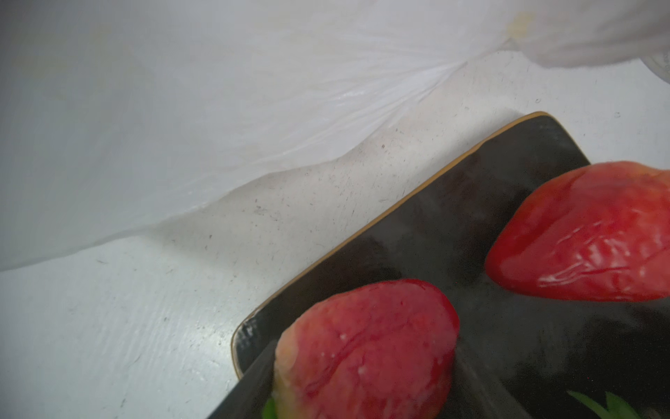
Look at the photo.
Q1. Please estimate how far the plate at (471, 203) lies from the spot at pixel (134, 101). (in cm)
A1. Looks like 20.9 cm.

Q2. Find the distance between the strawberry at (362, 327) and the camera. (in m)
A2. 0.078 m.

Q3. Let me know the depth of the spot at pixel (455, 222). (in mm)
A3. That's 131 mm.

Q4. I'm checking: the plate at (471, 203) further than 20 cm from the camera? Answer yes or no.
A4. no

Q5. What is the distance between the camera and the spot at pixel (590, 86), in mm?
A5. Somewhere near 161 mm.

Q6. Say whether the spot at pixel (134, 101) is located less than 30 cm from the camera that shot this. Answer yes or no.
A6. yes

